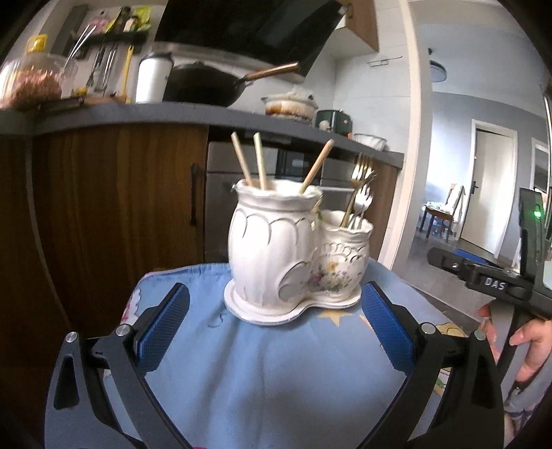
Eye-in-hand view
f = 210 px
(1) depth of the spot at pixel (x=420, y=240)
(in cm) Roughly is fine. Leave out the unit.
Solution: 230
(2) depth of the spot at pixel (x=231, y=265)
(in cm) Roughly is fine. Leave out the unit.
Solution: 21
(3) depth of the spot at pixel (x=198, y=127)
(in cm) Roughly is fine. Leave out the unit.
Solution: 44
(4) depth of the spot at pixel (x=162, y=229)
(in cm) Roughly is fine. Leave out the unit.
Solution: 47
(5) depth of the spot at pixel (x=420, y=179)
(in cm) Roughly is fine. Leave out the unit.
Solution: 100
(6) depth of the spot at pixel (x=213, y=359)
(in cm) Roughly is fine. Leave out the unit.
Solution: 16
